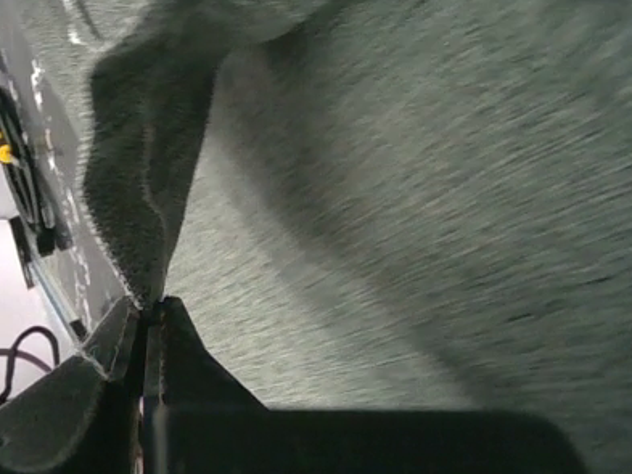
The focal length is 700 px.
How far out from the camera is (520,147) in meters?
0.11

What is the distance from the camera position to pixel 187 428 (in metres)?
0.04

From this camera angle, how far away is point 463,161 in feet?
0.41

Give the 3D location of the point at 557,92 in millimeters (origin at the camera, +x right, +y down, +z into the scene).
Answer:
(33, -20, 105)

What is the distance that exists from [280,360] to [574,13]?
0.14 metres

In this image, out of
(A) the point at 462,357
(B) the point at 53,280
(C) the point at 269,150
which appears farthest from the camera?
(B) the point at 53,280

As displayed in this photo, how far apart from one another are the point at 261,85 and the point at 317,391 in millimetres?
84

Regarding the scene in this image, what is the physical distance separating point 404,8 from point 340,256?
0.204 feet

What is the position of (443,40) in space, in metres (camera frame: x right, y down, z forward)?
(0.020, -0.032, 0.118)

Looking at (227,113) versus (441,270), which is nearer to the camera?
(441,270)

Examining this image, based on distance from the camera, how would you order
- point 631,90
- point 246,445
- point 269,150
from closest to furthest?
point 246,445
point 631,90
point 269,150

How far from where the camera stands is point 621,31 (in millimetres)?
94

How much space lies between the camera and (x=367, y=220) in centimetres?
15.3

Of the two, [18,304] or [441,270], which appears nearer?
[441,270]

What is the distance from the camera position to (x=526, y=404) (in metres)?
0.13

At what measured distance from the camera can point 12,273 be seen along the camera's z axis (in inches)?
28.88

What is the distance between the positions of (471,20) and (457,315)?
2.14 inches

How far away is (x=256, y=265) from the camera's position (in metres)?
0.21

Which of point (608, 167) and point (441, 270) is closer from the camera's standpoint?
point (608, 167)

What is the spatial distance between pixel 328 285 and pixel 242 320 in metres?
0.06

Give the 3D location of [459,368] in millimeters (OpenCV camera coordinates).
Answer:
(27, 25, 142)

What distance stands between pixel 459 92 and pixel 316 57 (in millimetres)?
39

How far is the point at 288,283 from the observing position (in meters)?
0.19
